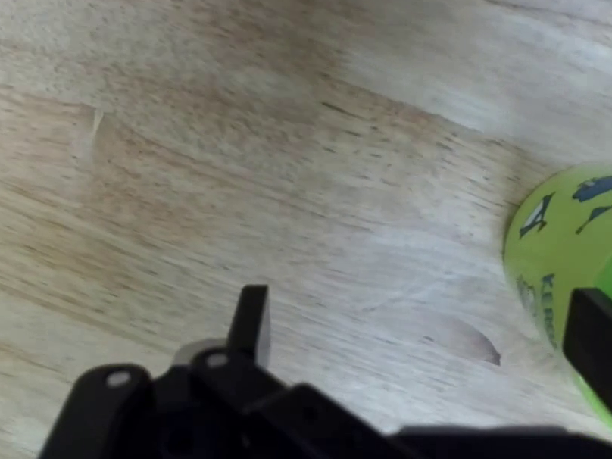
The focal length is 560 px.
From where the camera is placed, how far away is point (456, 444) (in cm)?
9.3

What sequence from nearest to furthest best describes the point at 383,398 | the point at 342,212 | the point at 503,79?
1. the point at 503,79
2. the point at 342,212
3. the point at 383,398

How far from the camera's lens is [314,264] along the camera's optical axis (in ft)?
0.89

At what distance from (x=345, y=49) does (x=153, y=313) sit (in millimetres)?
162

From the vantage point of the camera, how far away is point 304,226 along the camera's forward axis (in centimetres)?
26.8

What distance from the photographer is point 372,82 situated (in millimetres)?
248

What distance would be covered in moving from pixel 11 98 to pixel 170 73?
79 mm

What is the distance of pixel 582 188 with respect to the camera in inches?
8.29

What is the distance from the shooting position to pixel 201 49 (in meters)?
0.25

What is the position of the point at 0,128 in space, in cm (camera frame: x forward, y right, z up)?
(27.3, -14.8, 4.9)

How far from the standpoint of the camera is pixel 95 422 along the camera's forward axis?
0.10 meters

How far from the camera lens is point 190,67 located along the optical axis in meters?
0.26

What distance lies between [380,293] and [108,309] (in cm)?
14.1

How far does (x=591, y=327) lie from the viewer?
0.14 metres

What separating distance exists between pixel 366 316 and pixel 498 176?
0.300 ft

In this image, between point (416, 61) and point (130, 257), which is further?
point (130, 257)

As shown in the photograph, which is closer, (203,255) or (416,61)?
(416,61)

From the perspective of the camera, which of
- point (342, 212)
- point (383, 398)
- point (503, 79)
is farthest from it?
point (383, 398)

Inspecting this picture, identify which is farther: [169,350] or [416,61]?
[169,350]

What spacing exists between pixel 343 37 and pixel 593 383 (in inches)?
6.73

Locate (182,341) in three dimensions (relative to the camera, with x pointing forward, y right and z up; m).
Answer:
(0.291, -0.065, -0.059)

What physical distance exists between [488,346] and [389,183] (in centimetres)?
9.6

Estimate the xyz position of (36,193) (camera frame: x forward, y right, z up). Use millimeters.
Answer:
(279, -134, 18)
